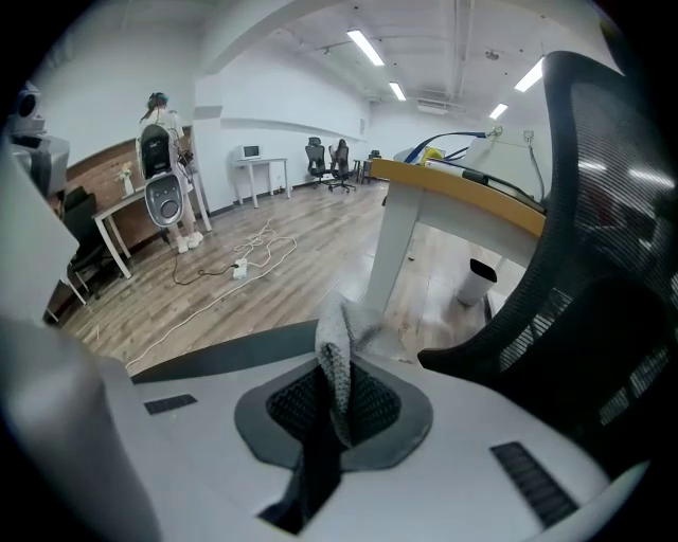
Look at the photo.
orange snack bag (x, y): not in this picture
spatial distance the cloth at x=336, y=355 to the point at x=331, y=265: 119.7 centimetres
